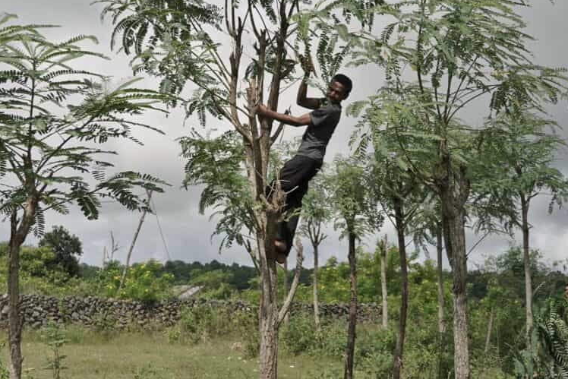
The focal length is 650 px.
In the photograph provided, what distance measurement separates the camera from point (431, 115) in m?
5.97

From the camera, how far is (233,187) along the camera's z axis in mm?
6607

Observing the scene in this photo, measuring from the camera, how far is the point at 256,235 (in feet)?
21.5

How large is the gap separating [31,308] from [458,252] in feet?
47.2

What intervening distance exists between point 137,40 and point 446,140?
3.45 m

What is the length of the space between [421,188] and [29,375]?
257 inches

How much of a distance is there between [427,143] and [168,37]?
8.34 ft

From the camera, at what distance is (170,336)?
1615 cm

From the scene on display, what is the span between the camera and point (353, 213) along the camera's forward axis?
27.0ft

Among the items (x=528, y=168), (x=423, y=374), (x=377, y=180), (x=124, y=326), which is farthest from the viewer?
(x=124, y=326)

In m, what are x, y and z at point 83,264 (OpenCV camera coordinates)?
(-8.87, 3.32, 28.90)

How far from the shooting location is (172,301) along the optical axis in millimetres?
18255

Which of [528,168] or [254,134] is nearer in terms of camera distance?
[254,134]

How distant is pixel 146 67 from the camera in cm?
593

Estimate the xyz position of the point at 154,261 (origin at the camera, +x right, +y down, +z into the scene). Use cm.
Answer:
(-432, 240, 2171)

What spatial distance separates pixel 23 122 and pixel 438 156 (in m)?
3.48

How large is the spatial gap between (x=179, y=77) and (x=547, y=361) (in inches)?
156

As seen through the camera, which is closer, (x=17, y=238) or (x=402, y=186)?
(x=17, y=238)

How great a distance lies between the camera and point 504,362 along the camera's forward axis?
11.5 m

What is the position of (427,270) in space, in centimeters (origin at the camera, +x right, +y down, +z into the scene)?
(488, 276, 2209)

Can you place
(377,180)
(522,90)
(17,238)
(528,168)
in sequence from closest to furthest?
(17,238) → (522,90) → (377,180) → (528,168)

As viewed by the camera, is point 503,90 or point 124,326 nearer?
point 503,90

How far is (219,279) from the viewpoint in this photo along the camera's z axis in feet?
71.2
